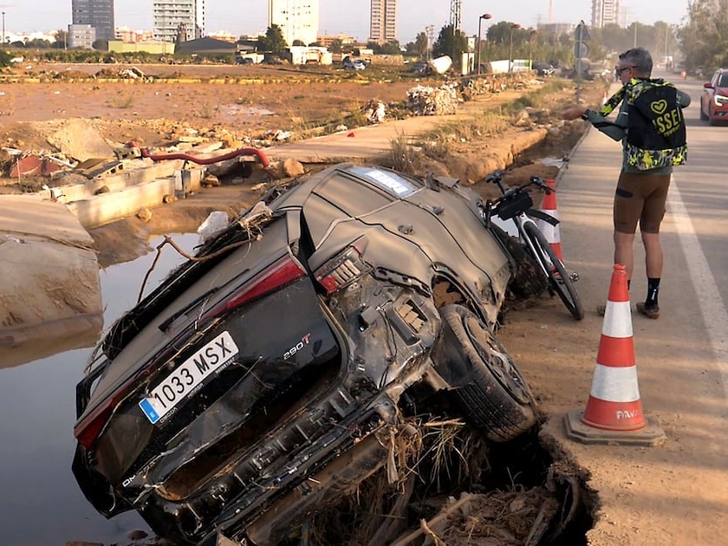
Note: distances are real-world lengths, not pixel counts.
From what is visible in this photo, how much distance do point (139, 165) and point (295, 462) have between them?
528 inches

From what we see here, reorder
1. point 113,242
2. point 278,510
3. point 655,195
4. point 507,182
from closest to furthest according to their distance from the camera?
point 278,510, point 655,195, point 113,242, point 507,182

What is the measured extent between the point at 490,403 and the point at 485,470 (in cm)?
51

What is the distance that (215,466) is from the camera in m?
4.14

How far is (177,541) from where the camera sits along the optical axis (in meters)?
4.09

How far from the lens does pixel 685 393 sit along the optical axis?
18.3 ft

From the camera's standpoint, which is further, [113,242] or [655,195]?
[113,242]

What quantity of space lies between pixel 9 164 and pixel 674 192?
11925mm

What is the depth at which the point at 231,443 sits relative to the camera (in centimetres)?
417

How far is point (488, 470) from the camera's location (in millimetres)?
4917

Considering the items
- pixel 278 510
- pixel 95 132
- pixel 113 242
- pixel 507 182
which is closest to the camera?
pixel 278 510

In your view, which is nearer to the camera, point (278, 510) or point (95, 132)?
point (278, 510)

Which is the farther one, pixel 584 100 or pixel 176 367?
pixel 584 100

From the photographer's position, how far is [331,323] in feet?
13.4

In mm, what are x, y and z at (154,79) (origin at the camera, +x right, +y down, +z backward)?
(-13347, -12364, -61162)

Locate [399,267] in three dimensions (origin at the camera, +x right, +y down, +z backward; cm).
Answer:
(17, -3, -467)

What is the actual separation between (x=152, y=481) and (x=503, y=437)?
5.67ft

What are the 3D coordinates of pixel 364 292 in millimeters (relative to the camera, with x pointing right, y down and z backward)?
(1, 86, -4265)

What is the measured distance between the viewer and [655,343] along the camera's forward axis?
654cm

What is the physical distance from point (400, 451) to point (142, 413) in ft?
3.58

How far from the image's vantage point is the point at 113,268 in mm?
10975

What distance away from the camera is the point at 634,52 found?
7.02 meters

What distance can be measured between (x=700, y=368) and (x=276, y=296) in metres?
3.11
